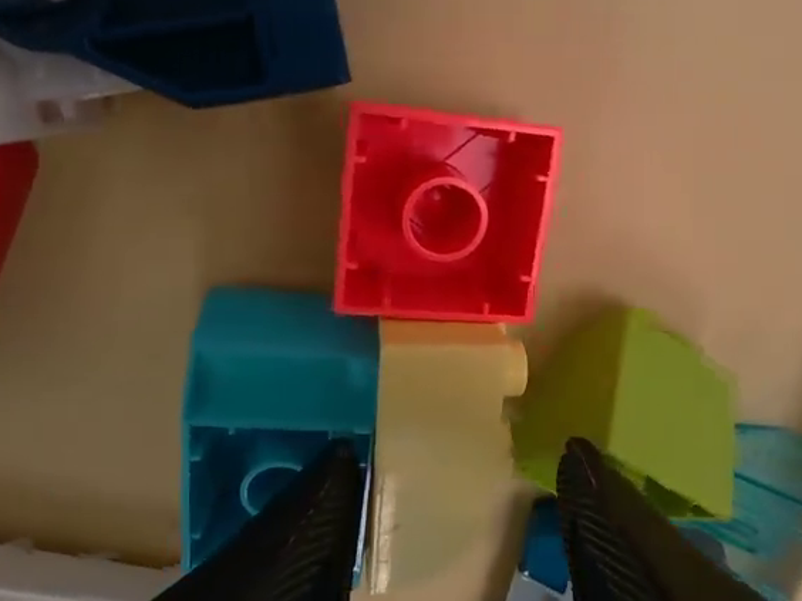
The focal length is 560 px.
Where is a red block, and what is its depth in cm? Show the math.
Position in the image: (447, 192)
Endpoints: (436, 319), (456, 116)
Apparent size = √((456 − 436)² + (319 − 116)²) = 204 px
True size ≈ 3.2 cm
Distance = focal length × true size ÷ apparent size = 560 × 3.2 ÷ 204 = 8.8 cm
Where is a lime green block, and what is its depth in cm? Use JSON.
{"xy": [623, 384], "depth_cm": 10.0}
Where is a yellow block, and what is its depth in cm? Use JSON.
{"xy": [447, 372], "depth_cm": 8.8}
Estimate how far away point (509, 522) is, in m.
0.135
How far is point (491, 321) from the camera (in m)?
0.094
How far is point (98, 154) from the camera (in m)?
0.096
